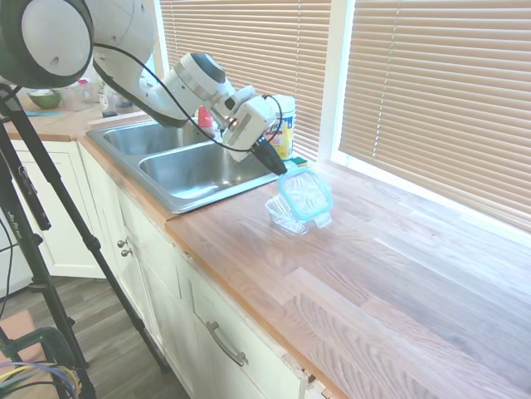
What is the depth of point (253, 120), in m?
0.737
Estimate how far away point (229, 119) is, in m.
0.774
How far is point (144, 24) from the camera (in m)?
0.484
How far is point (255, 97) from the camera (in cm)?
72.9
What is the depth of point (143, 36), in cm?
49.1
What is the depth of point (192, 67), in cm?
66.6
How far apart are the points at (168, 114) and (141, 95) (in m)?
0.086
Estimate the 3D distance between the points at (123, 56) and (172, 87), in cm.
18.8
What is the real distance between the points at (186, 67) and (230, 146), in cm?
23.5
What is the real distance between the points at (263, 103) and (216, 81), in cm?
10.8
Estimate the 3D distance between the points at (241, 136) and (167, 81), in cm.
20.7
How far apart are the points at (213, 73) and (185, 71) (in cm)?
5.7
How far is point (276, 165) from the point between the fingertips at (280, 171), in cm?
2.3
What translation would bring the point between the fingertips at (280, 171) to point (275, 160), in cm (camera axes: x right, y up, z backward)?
-1.4, 2.5, 1.4
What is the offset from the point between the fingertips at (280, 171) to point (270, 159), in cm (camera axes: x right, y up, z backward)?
-2.4, 2.8, 1.9
